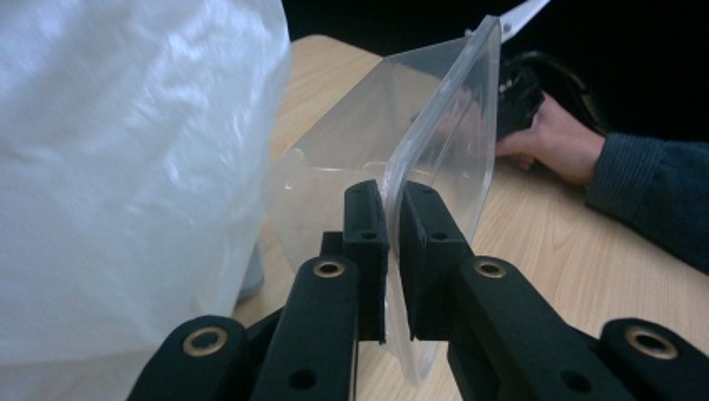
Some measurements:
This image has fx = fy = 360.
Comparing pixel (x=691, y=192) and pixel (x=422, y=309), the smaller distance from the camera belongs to pixel (x=422, y=309).
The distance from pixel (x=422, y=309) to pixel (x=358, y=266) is 2 cm.
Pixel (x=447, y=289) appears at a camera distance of 8 cm.
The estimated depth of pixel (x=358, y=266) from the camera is 8 cm.
